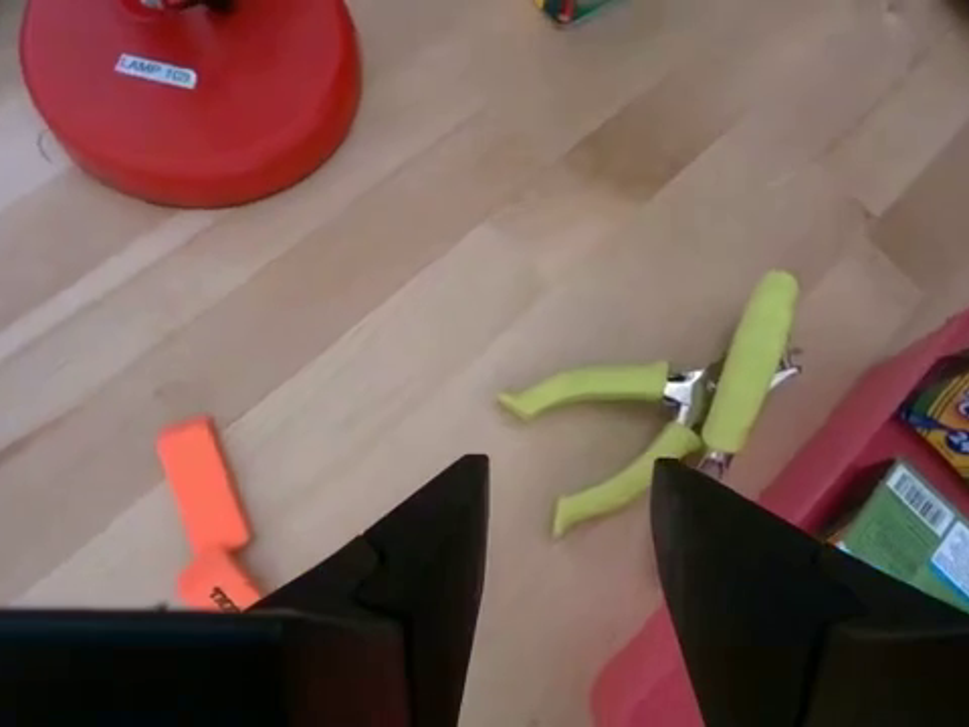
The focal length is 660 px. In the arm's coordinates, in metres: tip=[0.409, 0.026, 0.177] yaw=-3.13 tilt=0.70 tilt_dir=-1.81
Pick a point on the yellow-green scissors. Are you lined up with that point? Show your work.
Yellow-green scissors: pixel (699, 394)
Where the gripper would land if lowered vertically: (446, 548)
Offset right in the picture ~ 0.108 m
Offset up in the picture ~ 0.064 m
Picture right, in the arm's axes = (cos(yaw), sin(yaw)) = (cos(-3.13), sin(-3.13)) = (-1.000, -0.012)
Picture up, in the arm's axes = (-sin(yaw), cos(yaw)) = (0.012, -1.000)
Move = offset right * picture right + offset up * picture up = 0.108 * (-1.000, -0.012) + 0.064 * (0.012, -1.000) = (-0.107, -0.065) m
New position = tip + move = (0.409, 0.026) + (-0.107, -0.065) = (0.302, -0.039) m
Length of the move = sqrt((-0.107)**2 + (-0.065)**2) = 0.125 m
Lined up (within 0.02 m)? 0.125 >= 0.02, so no
